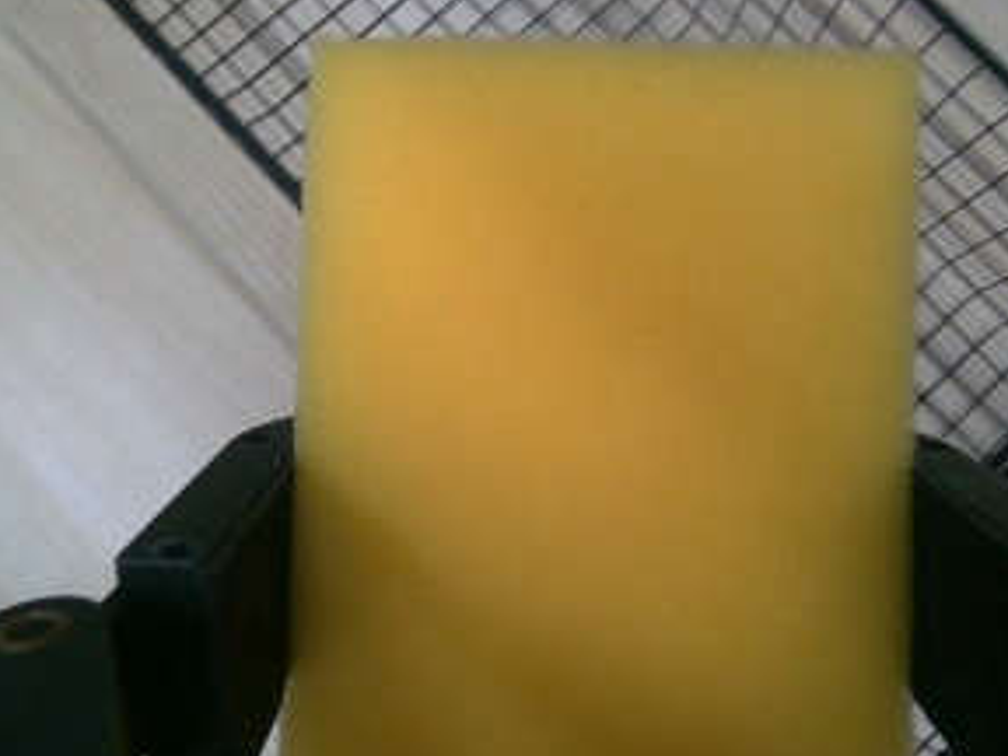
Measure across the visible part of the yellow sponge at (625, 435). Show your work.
True size ≈ 6.6 cm
Opposite edges: (299, 432), (908, 439)
Size in pixels = √((908 - 299)² + (439 - 432)²) = 609 px
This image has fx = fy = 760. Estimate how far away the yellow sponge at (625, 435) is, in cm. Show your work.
Depth = focal length × true size / size in pixels = 760 × 6.6 / 609 = 8.2 cm
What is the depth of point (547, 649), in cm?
8.0
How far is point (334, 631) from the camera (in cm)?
8.1
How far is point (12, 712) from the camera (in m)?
0.054
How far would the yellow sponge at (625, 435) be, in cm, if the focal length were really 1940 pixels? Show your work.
Depth = focal length × true size / size in pixels = 1940 × 6.6 / 609 = 21.0 cm
